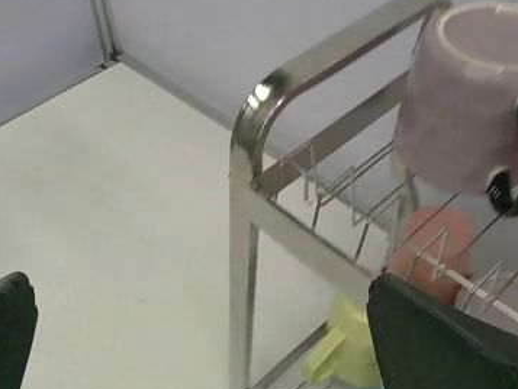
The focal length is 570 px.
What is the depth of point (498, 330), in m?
0.102
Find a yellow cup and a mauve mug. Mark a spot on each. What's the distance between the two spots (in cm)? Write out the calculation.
Yellow cup: at (343, 356), depth ≈ 54.5 cm
Mauve mug: at (494, 63), depth ≈ 29.8 cm
Difference in the image plane ≈ 21.8 cm
Depth difference = 54.5 − 29.8 = 24.7 cm
Distance = √(difference in the image plane² + depth difference²) = √(21.8² + 24.7²) = 32.9 cm
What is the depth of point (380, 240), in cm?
75.5
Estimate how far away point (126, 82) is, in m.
1.043
